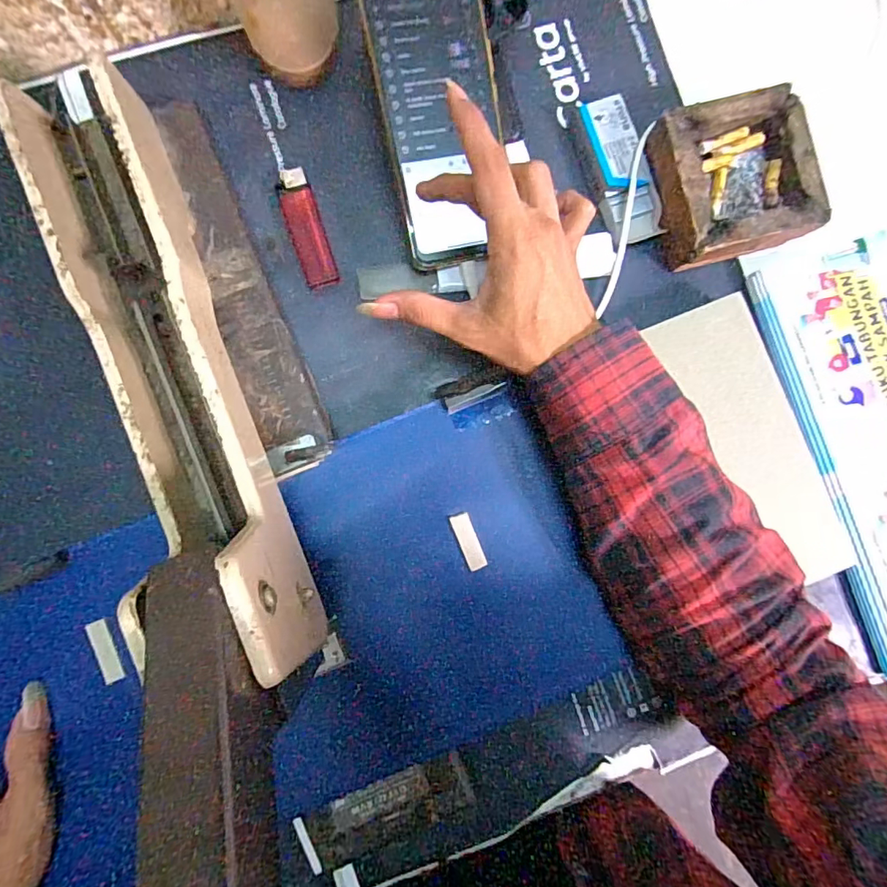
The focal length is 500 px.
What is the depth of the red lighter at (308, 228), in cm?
34.7
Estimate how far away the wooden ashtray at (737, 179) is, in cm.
34.6
